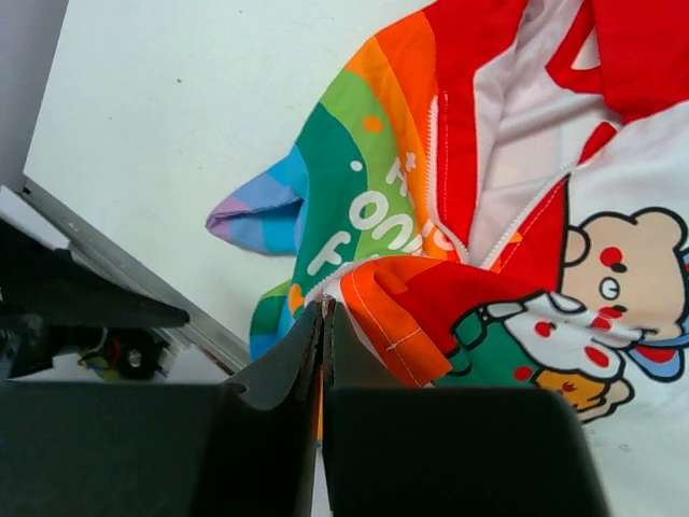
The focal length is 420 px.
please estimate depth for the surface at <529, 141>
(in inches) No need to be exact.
Approximately 12 in.
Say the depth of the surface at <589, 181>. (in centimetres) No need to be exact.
Approximately 26 cm.
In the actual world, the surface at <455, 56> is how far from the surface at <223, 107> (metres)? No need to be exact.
Approximately 0.25 m.
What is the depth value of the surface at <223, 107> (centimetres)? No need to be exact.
Approximately 43 cm.
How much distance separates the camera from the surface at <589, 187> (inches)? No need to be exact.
Approximately 10 in.
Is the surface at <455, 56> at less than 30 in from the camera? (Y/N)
Y.
